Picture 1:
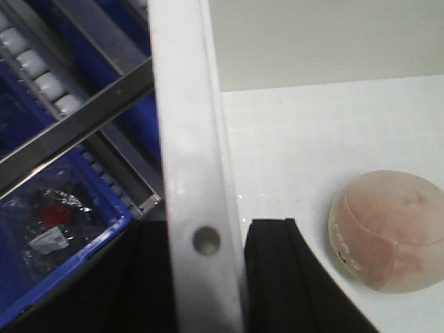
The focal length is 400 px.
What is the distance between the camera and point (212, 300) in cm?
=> 8.0 centimeters
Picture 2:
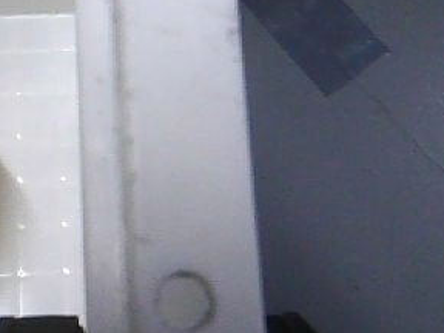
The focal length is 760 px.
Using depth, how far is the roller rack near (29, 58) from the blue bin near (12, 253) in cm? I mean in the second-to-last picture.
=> 53.5 centimeters
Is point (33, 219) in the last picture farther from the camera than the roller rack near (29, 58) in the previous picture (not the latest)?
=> no
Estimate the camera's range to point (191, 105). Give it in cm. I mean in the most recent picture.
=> 8.5 centimeters
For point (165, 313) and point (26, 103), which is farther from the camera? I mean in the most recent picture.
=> point (26, 103)
